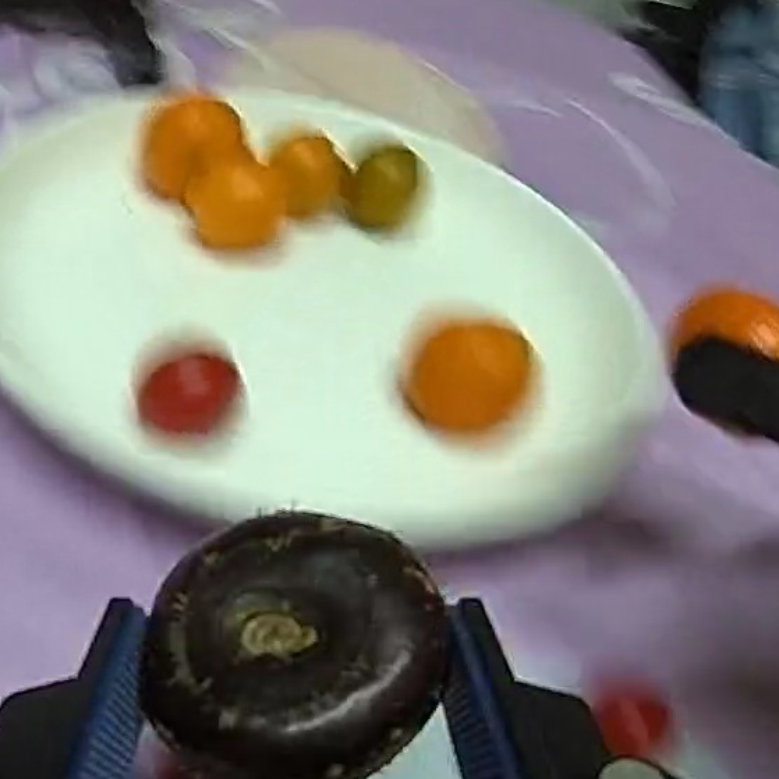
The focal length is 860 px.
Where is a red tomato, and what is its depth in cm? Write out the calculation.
Pixel: (187, 392)
Edge pixels: (137, 393), (238, 393)
Size in the image = 238 - 137 = 101 px
True size ≈ 2.8 cm
Distance from the camera = focal length · true size / size in the image = 860 · 2.8 / 101 = 23.8 cm
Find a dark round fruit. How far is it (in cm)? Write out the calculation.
Pixel: (294, 644)
Edge pixels: (150, 624), (442, 687)
Size in the image = √((442 - 150)² + (687 - 624)²) = 299 px
True size ≈ 3.9 cm
Distance from the camera = focal length · true size / size in the image = 860 · 3.9 / 299 = 11.2 cm
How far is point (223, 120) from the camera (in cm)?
32.6
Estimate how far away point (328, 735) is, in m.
0.10
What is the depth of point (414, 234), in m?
0.37
